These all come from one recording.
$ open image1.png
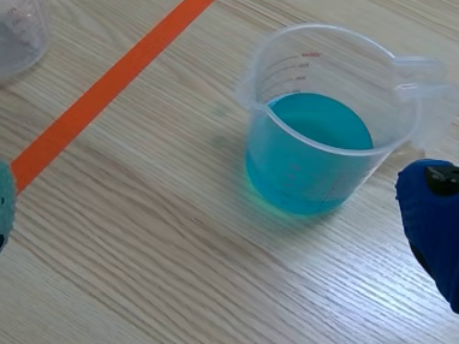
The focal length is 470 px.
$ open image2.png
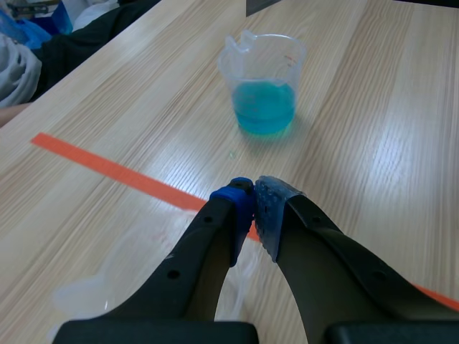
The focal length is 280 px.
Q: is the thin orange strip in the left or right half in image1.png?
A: left
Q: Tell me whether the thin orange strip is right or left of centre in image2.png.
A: left
